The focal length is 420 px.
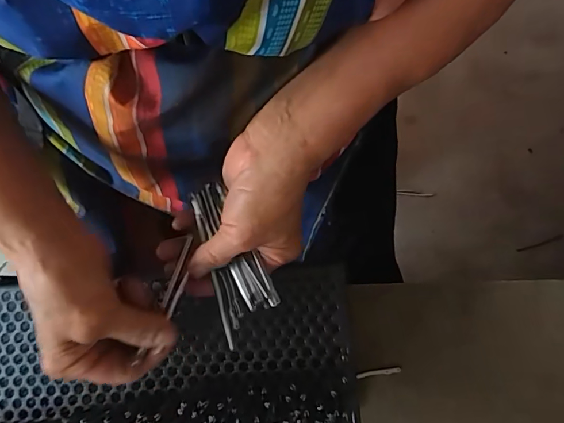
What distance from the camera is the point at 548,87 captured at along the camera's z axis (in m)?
0.958

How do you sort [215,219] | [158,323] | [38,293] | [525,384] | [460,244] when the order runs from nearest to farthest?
1. [38,293]
2. [158,323]
3. [215,219]
4. [525,384]
5. [460,244]

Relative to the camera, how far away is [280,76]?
0.286m

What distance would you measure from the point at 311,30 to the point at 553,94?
0.956m

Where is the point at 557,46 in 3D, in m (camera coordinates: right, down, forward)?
(0.628, -0.375, 0.960)

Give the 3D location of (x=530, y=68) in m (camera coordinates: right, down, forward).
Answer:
(0.579, -0.333, 0.981)

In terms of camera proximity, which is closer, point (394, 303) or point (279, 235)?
point (279, 235)

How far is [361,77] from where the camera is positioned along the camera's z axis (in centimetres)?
27.3

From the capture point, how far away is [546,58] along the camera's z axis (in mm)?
967

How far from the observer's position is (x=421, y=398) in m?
0.422

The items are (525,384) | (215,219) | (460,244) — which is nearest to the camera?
(215,219)

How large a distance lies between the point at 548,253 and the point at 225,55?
93.7 centimetres

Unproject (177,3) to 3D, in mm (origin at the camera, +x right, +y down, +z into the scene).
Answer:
(-42, -83, 168)

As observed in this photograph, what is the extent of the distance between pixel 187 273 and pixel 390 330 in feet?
0.744

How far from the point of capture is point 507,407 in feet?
1.371

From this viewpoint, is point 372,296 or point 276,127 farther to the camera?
point 372,296

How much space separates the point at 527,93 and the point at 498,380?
79.2 centimetres

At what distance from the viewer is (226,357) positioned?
35.1 centimetres

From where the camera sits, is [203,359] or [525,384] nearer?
[203,359]

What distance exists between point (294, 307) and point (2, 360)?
0.827 ft

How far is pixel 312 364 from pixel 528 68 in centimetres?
95.7

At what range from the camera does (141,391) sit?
1.144ft

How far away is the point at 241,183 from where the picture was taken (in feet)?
0.908
